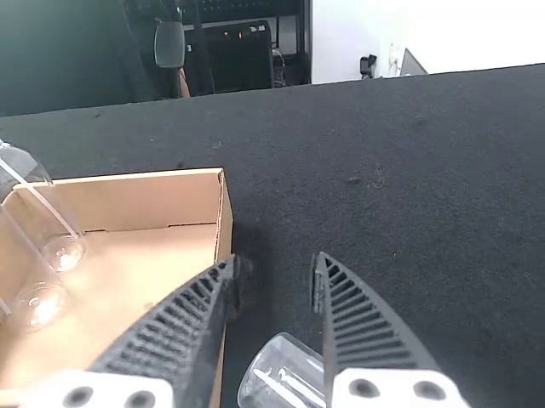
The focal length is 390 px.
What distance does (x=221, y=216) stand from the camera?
25.4cm

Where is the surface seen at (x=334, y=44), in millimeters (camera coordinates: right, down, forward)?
(288, -666, 1661)

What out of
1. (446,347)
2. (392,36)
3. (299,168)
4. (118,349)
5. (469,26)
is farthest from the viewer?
(392,36)

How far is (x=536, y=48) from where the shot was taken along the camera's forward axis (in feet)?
2.250

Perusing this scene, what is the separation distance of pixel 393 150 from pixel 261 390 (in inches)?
9.23

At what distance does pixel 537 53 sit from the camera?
0.682 m

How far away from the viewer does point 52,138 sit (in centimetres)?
41.6

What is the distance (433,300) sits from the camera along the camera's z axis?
9.24 inches

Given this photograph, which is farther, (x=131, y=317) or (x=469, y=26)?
(x=469, y=26)

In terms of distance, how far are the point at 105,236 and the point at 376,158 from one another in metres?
0.232

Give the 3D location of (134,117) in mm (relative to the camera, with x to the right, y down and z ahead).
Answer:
(-147, -91, 430)

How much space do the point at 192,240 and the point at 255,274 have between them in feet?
0.189

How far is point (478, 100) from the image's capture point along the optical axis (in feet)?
1.261

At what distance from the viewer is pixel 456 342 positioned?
0.215m

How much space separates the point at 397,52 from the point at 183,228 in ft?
4.181

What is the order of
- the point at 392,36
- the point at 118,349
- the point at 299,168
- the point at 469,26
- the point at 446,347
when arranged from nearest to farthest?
the point at 118,349 → the point at 446,347 → the point at 299,168 → the point at 469,26 → the point at 392,36

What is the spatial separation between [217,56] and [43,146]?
4.166 ft

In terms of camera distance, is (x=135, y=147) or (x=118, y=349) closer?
(x=118, y=349)

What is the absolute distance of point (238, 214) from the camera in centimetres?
30.4

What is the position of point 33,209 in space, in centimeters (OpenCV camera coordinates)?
(-15.3, 0.6, 25.4)

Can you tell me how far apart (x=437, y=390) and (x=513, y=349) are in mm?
167

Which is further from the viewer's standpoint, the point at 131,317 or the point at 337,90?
the point at 337,90

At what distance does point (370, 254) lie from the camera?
0.864ft
